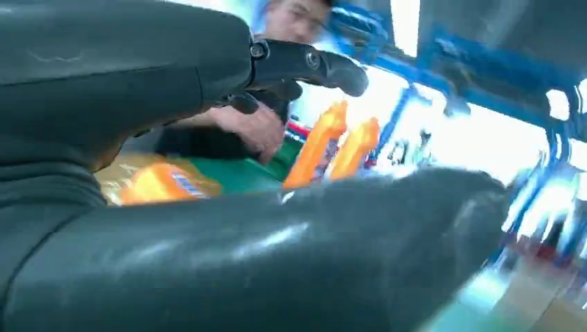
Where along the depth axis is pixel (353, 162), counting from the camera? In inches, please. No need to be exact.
I'd say 24 inches.

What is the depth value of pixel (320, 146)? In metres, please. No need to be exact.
Close to 0.63 metres.

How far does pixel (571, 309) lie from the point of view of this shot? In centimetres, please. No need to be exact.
About 57 centimetres.

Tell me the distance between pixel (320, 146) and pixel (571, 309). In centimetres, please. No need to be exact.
roughly 58 centimetres

